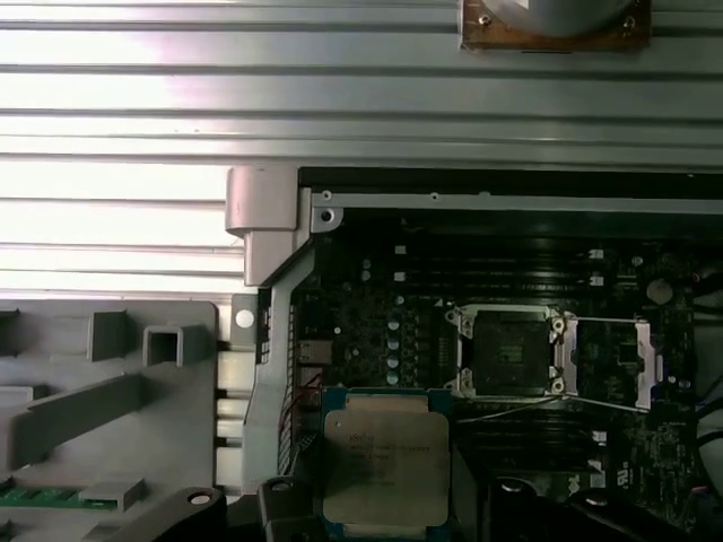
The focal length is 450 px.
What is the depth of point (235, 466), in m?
0.37
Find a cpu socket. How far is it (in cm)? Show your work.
Location: (503, 353)
Edge pixels: (550, 394), (557, 308)
Span in the image = √((557 - 550)² + (394 - 308)²) = 86 px
Physical span ≈ 6.6 cm
Distance from the camera = focal length × physical span / span in the image = 450 × 6.6 / 86 = 34.5 cm
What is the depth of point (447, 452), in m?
0.15
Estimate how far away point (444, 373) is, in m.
0.35
